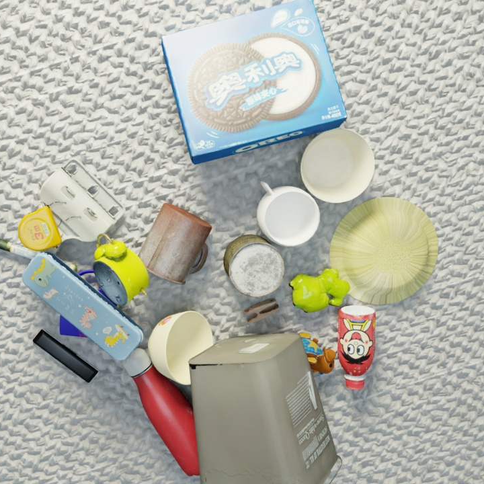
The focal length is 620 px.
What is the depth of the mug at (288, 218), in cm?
98.9
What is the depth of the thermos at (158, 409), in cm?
104.4
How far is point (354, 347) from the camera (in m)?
1.010
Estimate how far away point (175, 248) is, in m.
0.945
